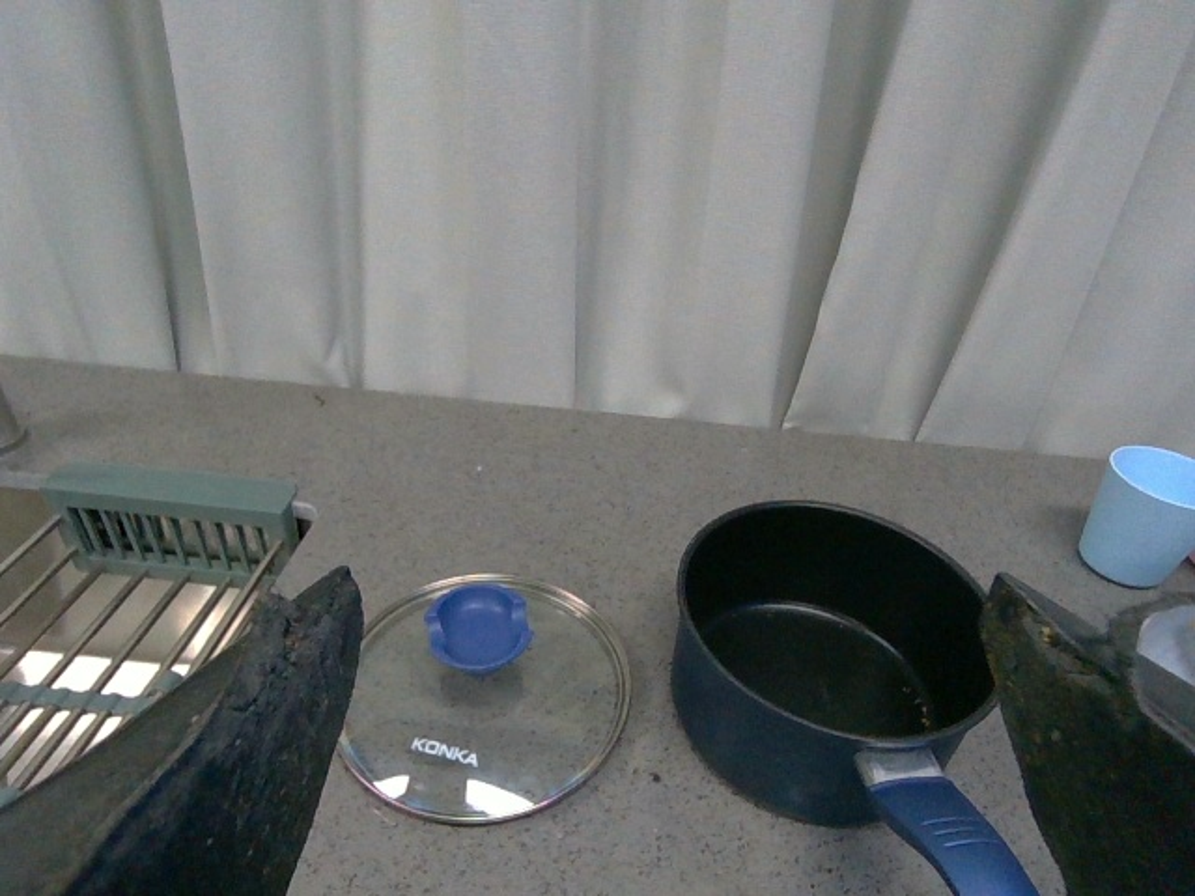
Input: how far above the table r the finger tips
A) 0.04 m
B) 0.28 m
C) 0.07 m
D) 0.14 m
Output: B)
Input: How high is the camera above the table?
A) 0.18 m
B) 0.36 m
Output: B)
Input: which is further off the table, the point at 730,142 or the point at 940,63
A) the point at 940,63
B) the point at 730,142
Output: A)
